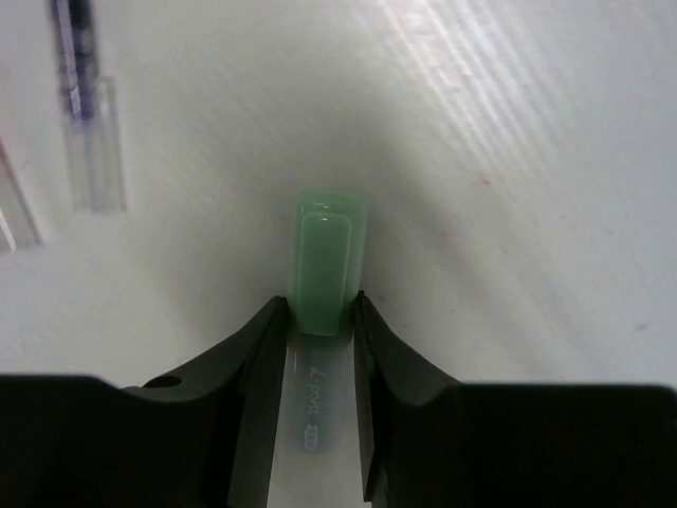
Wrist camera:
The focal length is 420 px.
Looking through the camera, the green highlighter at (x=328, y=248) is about 127 mm away.
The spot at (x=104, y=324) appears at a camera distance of 161 mm.
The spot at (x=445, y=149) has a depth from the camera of 129 mm.
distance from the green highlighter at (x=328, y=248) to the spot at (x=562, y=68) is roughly 86 mm
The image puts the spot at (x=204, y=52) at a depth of 125 mm.
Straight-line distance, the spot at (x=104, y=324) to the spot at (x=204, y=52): 108 mm.
